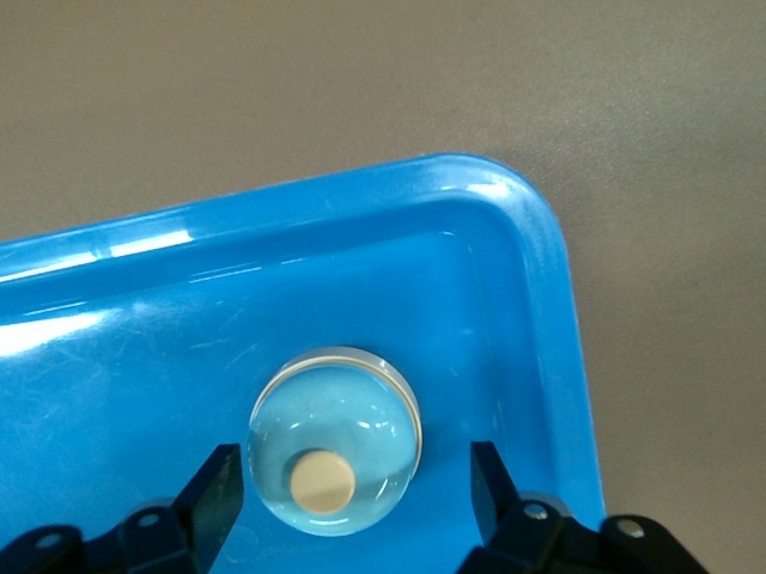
* **sideways and up-down TCP shift to the tray near (147, 325):** Left by 8.1 centimetres, up by 4.4 centimetres.
* **tool tip to the tray near (147, 325) along axis:** 2.0 centimetres.
